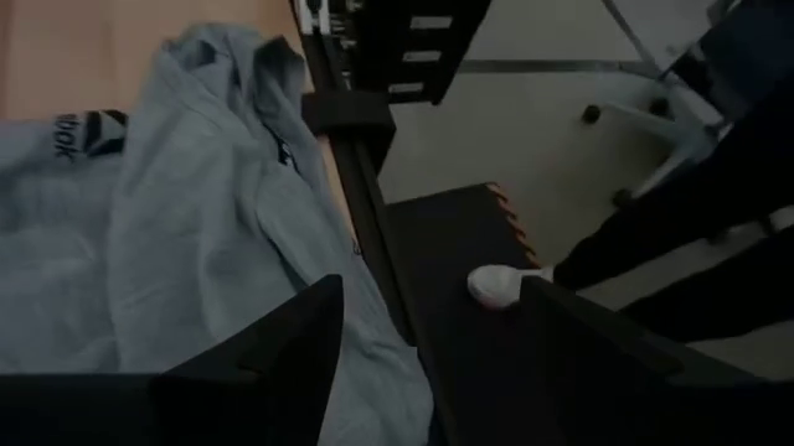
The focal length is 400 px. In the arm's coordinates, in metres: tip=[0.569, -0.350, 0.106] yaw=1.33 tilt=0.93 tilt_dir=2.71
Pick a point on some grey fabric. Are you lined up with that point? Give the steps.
Grey fabric: at (227, 234)
Spot straight below the gripper: (389, 353)
Error right in the picture ≈ -0.070 m
Error up in the picture ≈ 0.043 m
Picture right, in the arm's axes = (cos(yaw), sin(yaw)) = (cos(1.33), sin(1.33)) = (0.238, 0.971)
Picture up, in the arm's axes = (-sin(yaw), cos(yaw)) = (-0.971, 0.238)
Move = error right · picture right + error up · picture up = -0.070 · (0.238, 0.971) + 0.043 · (-0.971, 0.238) = (-0.058, -0.058) m
New position = tip + move = (0.569, -0.350) + (-0.058, -0.058) = (0.511, -0.408) m
Length of the move = √((-0.058)² + (-0.058)²) = 0.082 m
Lined up (within 0.02 m)? 0.082 ≥ 0.02, so no
